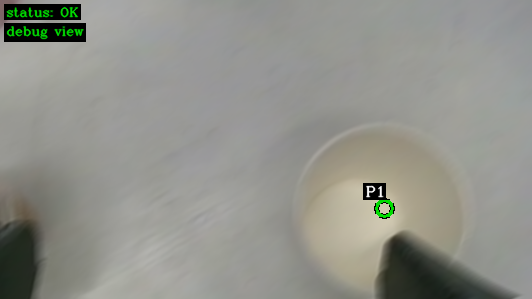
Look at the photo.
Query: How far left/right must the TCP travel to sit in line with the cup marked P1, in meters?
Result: right by 0.102
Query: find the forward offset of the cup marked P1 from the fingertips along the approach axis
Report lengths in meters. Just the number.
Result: 0.163
